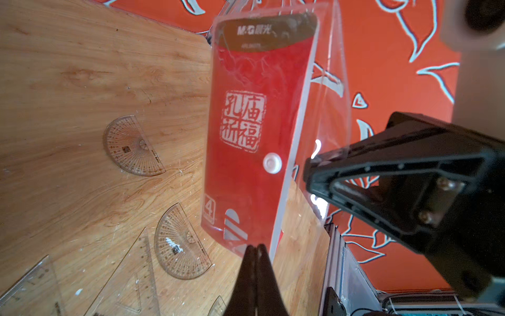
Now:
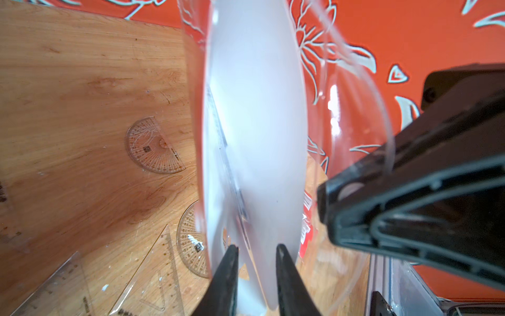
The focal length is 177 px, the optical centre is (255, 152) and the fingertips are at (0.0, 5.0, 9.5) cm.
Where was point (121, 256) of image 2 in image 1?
[97, 260]
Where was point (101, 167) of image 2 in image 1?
[76, 166]
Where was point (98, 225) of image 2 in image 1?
[72, 227]
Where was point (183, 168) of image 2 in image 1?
[163, 171]
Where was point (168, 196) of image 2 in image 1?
[147, 199]
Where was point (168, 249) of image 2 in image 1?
[145, 252]
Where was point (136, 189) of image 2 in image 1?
[114, 190]
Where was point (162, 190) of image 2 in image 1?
[141, 192]
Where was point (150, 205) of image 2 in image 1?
[128, 208]
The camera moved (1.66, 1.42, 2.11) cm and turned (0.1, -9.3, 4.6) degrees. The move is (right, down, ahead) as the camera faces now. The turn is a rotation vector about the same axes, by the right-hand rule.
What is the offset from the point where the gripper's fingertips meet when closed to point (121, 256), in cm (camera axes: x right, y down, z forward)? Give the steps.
Same point in image 1: (97, 260)
Lens distortion: small
With the camera's turn undone = (97, 260) rotated by (-0.1, 9.3, -4.6) degrees = (150, 258)
Disparity in x = 150 - 121 = 29 px
Pixels from centre = 150 - 255 = -105 px
Depth = (focal length · move right - pixels from centre · move ahead) / disparity = (177 · 1.66 - (-105) · 2.11) / 29 = (293.82 - (-221.55)) / 29 = 515.37 / 29 = 17.8 cm
Right of the camera ≈ -13.5 cm
Down from the camera ≈ 9.8 cm
From the fingertips = (right, down, depth) - fingertips = (-13.5, 9.8, 17.8) - (0.0, 5.0, 9.5) = (-13.5, 4.8, 8.3) cm
Would the fingertips close on that exact spot? no
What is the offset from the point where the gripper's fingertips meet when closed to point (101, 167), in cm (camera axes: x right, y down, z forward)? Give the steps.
Same point in image 1: (76, 166)
Lens distortion: small
With the camera's turn undone = (76, 166) rotated by (-0.1, 9.3, -4.6) degrees = (128, 176)
Disparity in x = 128 - 101 = 27 px
Pixels from centre = 128 - 255 = -127 px
Depth = (focal length · move right - pixels from centre · move ahead) / disparity = (177 · 1.66 - (-127) · 2.11) / 27 = (293.82 - (-267.97)) / 27 = 561.79 / 27 = 20.8 cm
Right of the camera ≈ -18.1 cm
Down from the camera ≈ 1.6 cm
From the fingertips = (right, down, depth) - fingertips = (-18.1, 1.6, 20.8) - (0.0, 5.0, 9.5) = (-18.1, -3.4, 11.3) cm
Would the fingertips close on that exact spot? no
